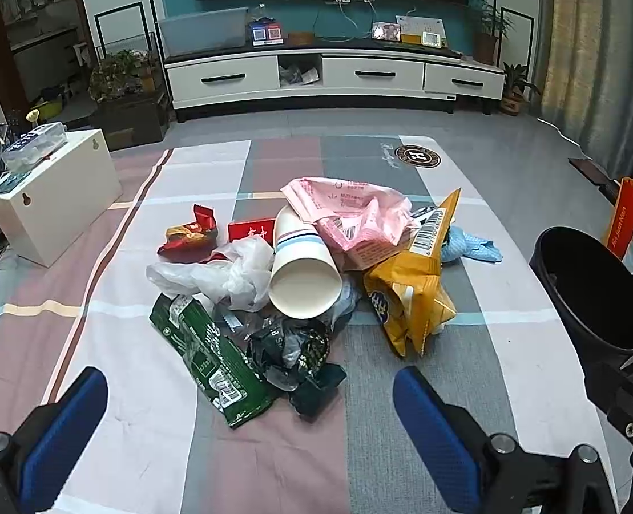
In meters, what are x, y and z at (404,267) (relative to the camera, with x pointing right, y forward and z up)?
(0.065, 0.253, -0.007)

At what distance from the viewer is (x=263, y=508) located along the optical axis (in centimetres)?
20.1

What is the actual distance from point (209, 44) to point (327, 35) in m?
0.71

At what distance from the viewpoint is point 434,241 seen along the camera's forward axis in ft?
0.80

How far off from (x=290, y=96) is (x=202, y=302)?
174.9cm

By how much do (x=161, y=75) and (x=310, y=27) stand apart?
0.92 meters

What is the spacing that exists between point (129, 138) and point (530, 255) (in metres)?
1.88

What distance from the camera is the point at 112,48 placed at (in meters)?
1.63

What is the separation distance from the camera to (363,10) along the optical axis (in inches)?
68.02

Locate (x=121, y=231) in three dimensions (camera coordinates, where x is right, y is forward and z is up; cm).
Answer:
(-26.0, 42.1, 3.6)

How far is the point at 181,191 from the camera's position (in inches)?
19.29

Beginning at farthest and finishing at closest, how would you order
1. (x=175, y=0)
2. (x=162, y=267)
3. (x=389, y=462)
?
(x=175, y=0) → (x=162, y=267) → (x=389, y=462)

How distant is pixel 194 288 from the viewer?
276 millimetres

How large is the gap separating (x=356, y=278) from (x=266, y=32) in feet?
5.84

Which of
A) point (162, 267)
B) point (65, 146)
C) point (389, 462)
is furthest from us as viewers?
point (65, 146)

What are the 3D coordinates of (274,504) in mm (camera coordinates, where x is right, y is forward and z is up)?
(-21, 204, -175)

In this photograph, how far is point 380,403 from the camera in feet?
0.88

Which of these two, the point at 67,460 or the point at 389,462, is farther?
the point at 389,462

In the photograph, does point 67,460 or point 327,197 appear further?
point 327,197

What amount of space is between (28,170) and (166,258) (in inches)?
9.14

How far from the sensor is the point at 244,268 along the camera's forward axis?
28.6 cm

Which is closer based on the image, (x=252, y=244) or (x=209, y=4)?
(x=252, y=244)

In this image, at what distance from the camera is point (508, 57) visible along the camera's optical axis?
1967 millimetres
